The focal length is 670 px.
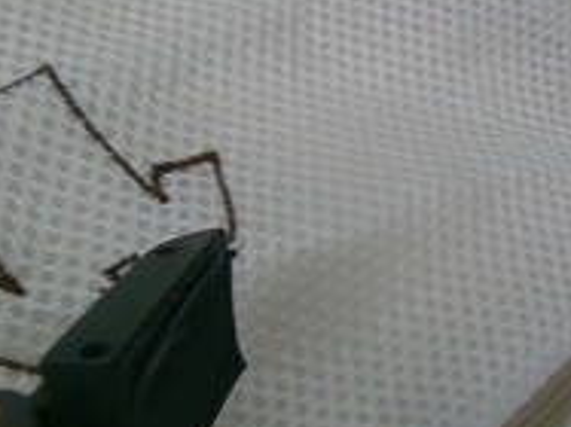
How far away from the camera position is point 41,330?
13.3cm

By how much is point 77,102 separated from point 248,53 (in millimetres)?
41

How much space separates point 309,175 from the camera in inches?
6.11

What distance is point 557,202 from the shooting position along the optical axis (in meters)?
0.160

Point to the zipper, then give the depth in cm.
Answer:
(569, 379), 14.5 cm

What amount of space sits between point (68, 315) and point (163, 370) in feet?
0.212

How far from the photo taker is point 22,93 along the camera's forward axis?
0.151m

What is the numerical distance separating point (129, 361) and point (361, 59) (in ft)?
0.398

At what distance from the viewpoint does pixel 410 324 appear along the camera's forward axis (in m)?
0.142

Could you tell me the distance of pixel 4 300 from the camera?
5.28 inches

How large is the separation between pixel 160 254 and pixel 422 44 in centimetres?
11.2

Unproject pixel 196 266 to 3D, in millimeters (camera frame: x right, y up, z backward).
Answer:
(-11, -7, -91)

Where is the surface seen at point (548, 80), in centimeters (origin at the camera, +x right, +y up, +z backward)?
(7.4, 3.8, -17.9)

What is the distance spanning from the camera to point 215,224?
0.147 m

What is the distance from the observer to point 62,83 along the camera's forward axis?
0.154 metres

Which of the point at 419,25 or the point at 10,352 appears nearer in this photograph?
the point at 10,352

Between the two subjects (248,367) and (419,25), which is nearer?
(248,367)
